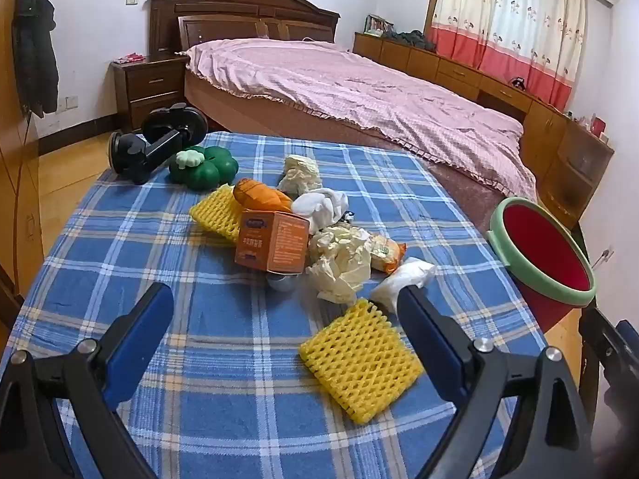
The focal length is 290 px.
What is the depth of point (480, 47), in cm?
229.2
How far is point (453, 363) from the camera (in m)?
0.06
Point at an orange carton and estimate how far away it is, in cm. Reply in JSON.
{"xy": [273, 239], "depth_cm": 22.3}
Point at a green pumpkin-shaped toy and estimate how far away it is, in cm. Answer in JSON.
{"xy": [216, 168], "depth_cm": 36.6}
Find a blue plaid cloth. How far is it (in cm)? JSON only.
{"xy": [226, 414], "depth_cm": 15.5}
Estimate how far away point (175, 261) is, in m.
0.26
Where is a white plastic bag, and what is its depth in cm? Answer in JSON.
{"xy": [414, 271], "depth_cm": 25.2}
